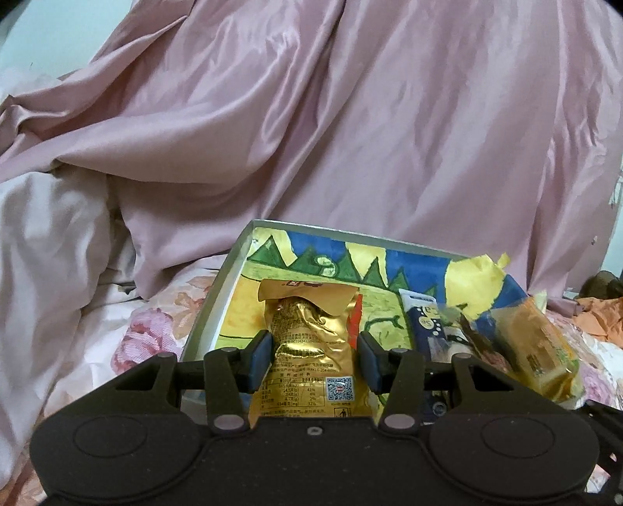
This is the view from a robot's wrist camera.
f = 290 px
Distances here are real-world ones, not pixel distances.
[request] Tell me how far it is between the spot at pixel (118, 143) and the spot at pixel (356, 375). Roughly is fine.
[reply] about 0.25 m
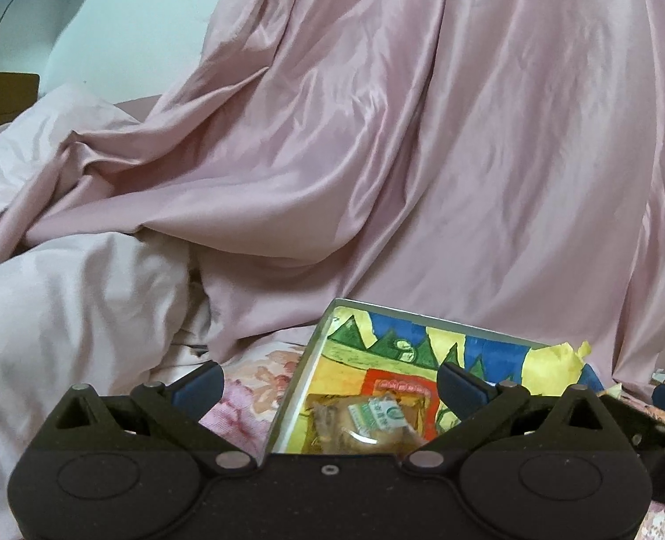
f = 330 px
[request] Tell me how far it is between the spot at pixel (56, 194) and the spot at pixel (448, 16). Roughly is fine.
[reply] about 0.54 m
